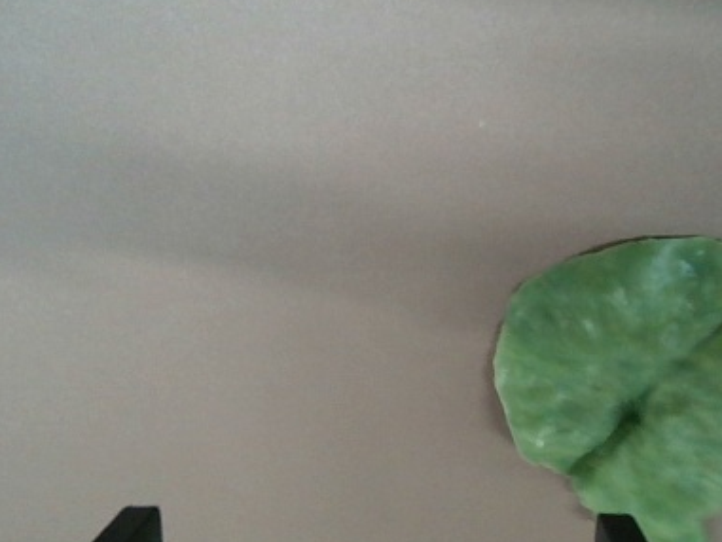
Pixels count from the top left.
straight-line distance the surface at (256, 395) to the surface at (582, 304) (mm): 132
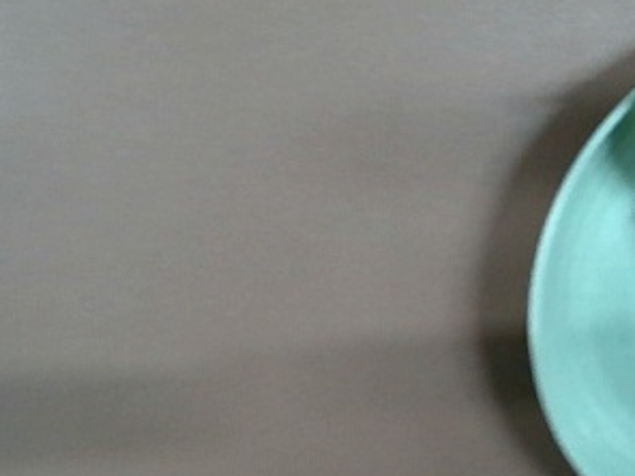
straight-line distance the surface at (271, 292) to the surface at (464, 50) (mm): 109
